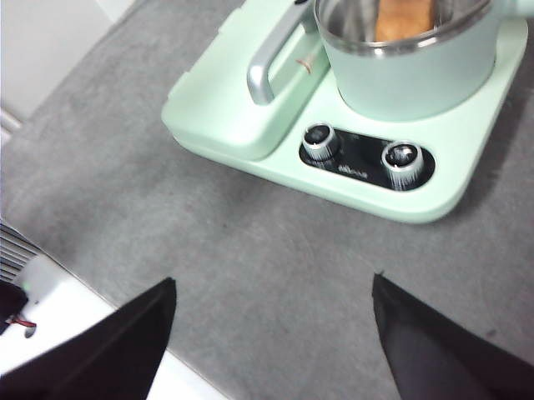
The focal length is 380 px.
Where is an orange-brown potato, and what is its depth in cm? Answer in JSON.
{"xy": [405, 19], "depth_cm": 32.1}
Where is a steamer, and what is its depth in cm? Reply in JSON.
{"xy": [410, 72], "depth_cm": 31.2}
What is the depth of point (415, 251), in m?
0.352
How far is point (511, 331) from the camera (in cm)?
29.3
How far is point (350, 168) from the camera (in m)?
0.357
